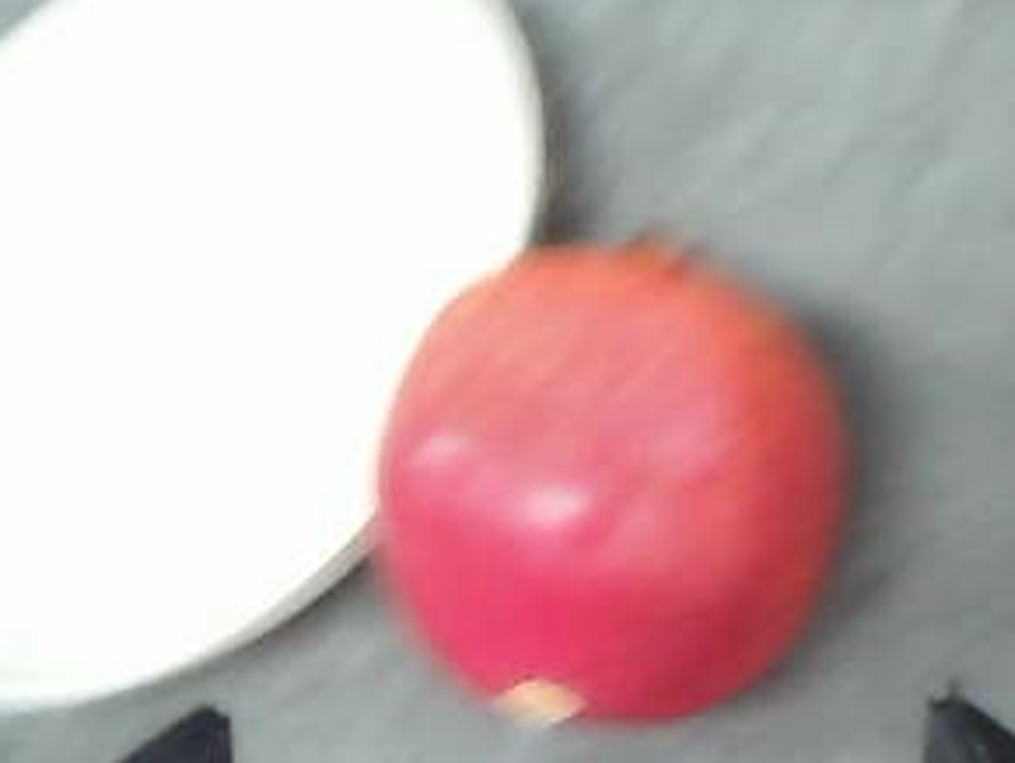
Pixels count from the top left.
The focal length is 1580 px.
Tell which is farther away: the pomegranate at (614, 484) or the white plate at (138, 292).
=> white plate
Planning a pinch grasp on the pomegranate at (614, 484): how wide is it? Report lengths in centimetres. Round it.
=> 8
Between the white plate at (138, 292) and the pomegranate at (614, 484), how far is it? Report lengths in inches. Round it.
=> 8
